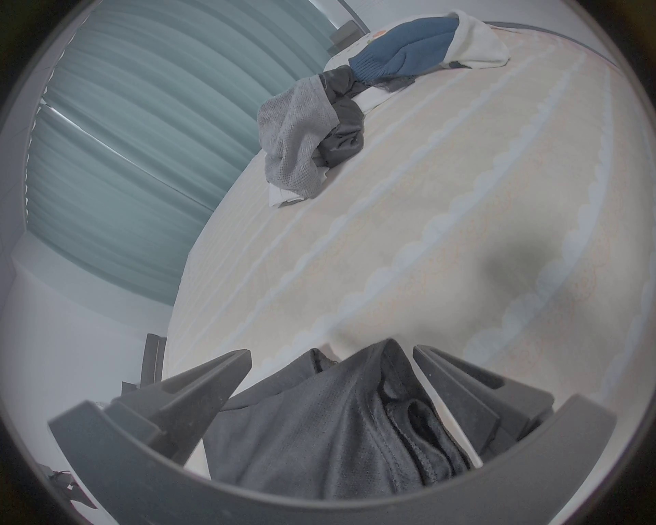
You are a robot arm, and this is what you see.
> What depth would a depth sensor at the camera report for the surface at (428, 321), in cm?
9.6
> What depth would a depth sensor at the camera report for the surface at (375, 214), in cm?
15.5
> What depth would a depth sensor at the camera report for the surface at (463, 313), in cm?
8.5
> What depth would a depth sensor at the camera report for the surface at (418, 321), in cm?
10.0
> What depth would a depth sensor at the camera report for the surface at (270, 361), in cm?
16.7
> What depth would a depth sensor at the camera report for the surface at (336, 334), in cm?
13.4
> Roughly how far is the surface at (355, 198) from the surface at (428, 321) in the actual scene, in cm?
13.9
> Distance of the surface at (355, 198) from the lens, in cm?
18.1
